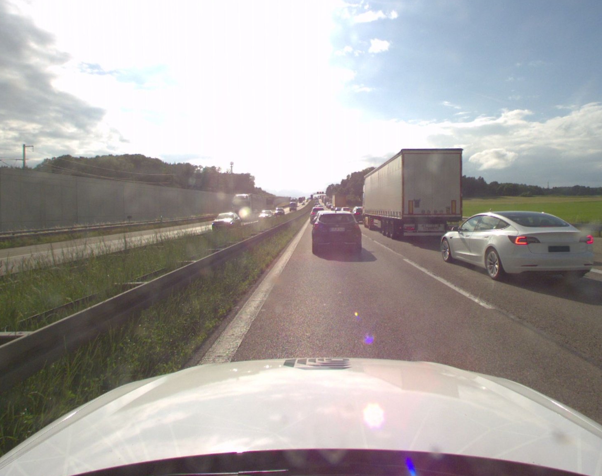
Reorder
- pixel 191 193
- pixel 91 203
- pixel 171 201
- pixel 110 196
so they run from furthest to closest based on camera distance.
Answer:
pixel 191 193, pixel 171 201, pixel 110 196, pixel 91 203

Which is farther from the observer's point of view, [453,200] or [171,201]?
[171,201]

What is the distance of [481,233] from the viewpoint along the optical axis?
29.9ft

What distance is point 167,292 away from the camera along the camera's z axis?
5318 mm

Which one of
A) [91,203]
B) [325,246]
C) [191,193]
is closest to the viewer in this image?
[325,246]

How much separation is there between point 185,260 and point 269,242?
7.34 meters

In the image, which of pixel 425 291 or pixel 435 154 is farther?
pixel 435 154

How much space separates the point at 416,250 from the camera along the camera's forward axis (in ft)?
46.8

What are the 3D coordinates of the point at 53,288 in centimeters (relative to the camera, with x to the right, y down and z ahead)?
(-240, 47, 400)

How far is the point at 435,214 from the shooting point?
55.4ft

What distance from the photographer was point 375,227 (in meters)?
27.6

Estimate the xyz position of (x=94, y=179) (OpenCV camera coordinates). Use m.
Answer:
(-22.98, -6.55, 45.00)

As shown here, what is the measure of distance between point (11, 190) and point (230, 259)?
3265cm

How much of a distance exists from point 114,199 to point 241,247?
146 ft

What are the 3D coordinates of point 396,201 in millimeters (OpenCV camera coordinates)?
(4135, -1556, 17070)

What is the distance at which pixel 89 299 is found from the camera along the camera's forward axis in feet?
12.6

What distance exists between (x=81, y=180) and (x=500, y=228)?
44.2 metres

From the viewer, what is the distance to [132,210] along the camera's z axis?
54.2 metres

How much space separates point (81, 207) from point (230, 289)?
41.7m

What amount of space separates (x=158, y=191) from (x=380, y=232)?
47.1 m

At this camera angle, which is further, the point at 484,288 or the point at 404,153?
the point at 404,153

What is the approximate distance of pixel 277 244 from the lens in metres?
15.2

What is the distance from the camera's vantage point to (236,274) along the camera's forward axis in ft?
26.5
